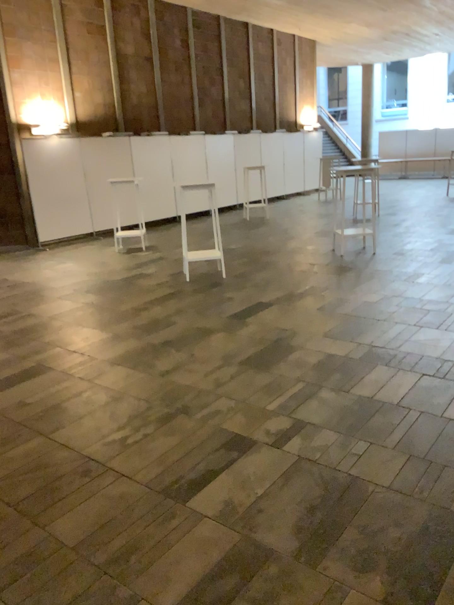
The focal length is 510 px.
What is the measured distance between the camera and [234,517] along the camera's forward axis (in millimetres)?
2139

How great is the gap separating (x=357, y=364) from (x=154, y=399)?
1.42 m

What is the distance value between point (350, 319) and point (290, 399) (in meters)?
1.49

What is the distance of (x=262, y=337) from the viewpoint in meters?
4.09

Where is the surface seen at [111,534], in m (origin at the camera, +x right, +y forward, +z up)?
(-0.47, 2.09, -0.99)

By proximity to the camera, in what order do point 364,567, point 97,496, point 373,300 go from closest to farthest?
point 364,567, point 97,496, point 373,300

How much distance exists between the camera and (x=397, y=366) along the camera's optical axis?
344 cm

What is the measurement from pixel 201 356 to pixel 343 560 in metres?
2.08

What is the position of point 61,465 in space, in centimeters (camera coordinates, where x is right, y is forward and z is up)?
(-84, 258, -87)

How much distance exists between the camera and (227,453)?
8.54 feet

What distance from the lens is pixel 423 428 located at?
269 centimetres

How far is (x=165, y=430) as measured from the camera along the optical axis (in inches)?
112

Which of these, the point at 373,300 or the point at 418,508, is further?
the point at 373,300

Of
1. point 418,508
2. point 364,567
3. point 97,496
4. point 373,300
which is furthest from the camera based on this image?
point 373,300

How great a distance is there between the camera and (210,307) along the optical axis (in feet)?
16.2

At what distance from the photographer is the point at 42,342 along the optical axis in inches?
171

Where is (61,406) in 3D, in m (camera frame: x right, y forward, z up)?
(-1.04, 3.20, -0.70)

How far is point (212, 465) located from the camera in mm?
2510

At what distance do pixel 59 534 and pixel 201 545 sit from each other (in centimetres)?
61

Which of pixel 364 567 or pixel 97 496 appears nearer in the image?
pixel 364 567

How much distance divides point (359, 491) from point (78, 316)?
11.2 ft

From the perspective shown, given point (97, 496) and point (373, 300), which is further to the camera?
point (373, 300)

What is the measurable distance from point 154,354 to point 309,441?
1.64 metres
